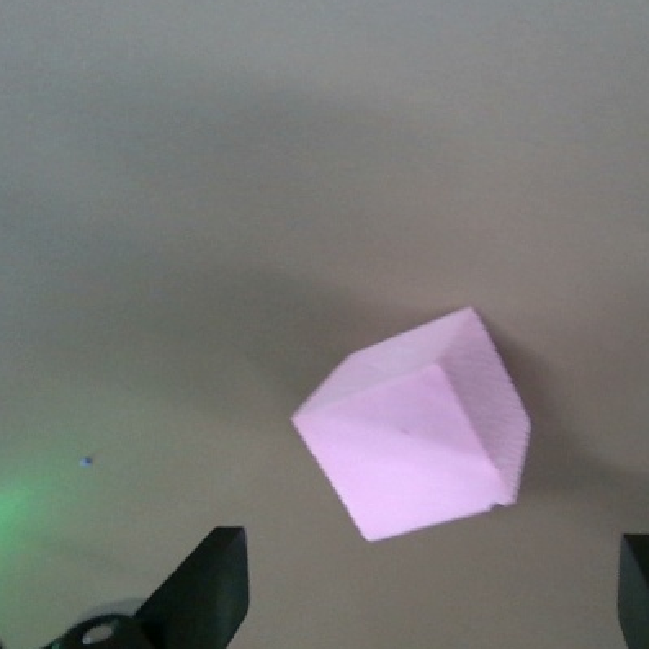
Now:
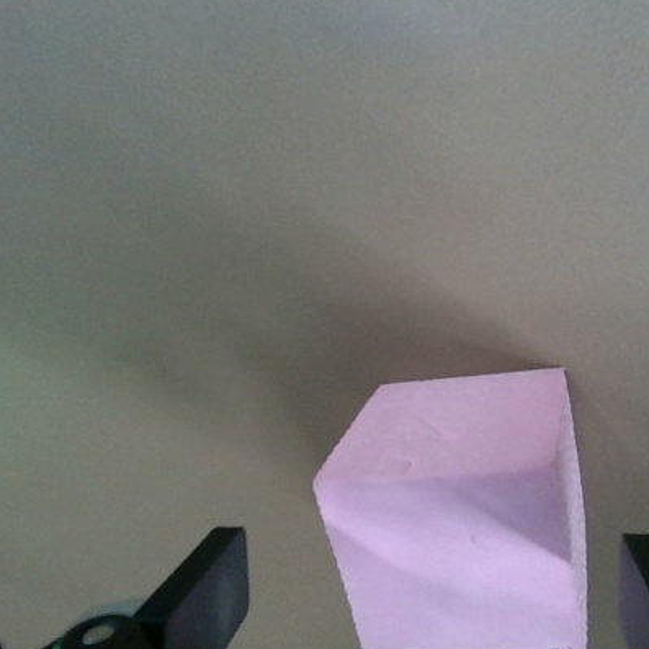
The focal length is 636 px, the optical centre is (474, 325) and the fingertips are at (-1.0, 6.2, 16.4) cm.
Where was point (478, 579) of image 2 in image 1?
[422, 460]
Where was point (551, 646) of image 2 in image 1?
[489, 501]
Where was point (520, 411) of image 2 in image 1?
[435, 339]
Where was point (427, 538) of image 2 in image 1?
[378, 438]
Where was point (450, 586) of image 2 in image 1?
[406, 471]
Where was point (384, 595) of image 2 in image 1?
[365, 489]
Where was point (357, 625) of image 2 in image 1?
[356, 518]
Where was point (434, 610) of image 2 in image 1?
[400, 493]
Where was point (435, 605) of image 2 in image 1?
[400, 489]
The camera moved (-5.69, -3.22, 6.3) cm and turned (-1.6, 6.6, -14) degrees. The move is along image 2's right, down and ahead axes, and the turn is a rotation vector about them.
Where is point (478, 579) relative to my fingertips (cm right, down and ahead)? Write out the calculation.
In image 1: (422, 460)
Lens distortion: small
Without the rotation = (422, 460) rotated by (1.6, -6.6, 14) degrees = (319, 418)
Parallax in y = 418 - 579 = -161 px
Pixels from centre = 418 - 325 = 93 px
Depth = (focal length * move down - pixels from centre * move ahead) / parallax = (636 * (-3.22) - 93 * 6.3) / (-161) = (-2047.92 - 585.9) / (-161) = -2633.82 / (-161) = 16.4 cm
Right of the camera = (x - centre x) * depth / focal length = (478 - 474) * 16.4 / 636 = 0.1 cm
Down from the camera = (y - centre y) * depth / focal length = (579 - 325) * 16.4 / 636 = 6.5 cm
Offset = (right, down, depth) - fingertips = (0.1, 6.5, 16.4) - (-1.0, 6.2, 16.4) = (1.1, 0.3, 0.0) cm
Between the fingers? yes
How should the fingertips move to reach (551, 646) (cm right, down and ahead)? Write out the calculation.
In image 1: (489, 501)
Lens distortion: small
Without the rotation = (489, 501) rotated by (1.6, -6.6, 14) degrees = (375, 473)
Parallax in x = 375 - 551 = -176 px
Pixels from centre = 375 - 474 = -99 px
Depth = (focal length * move right - pixels from centre * move ahead) / parallax = (636 * (-5.69) - (-99) * 6.3) / (-176) = (-3618.84 - (-623.7)) / (-176) = -2995.14 / (-176) = 17.0 cm
Right of the camera = (x - centre x) * depth / focal length = (551 - 474) * 17.0 / 636 = 2.1 cm
Down from the camera = (y - centre y) * depth / focal length = (646 - 325) * 17.0 / 636 = 8.6 cm
Offset = (right, down, depth) - fingertips = (2.1, 8.6, 17.0) - (-1.0, 6.2, 16.4) = (3.1, 2.4, 0.6) cm
Between the fingers? no
